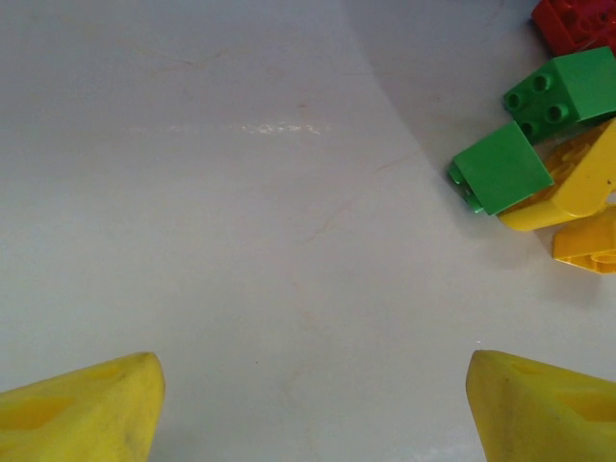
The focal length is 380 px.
### do the fingertips overshoot the curved yellow lego near x=580, y=166 when the gripper goes 64 millimeters forward?
no

### is the green brick near x=499, y=172 within 300 millimeters of the gripper fingertips, measured straight-line?
yes

### Hey, is the curved yellow lego near x=580, y=166 off to the left of your fingertips?
no

